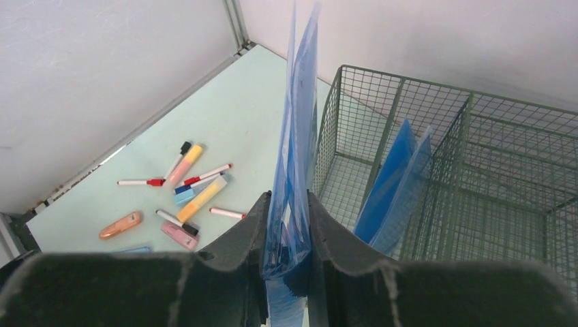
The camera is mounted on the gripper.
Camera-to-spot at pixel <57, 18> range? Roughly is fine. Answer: 530 mm.
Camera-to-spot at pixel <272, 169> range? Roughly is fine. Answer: 631 mm.
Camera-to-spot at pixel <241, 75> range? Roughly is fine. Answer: 781 mm.
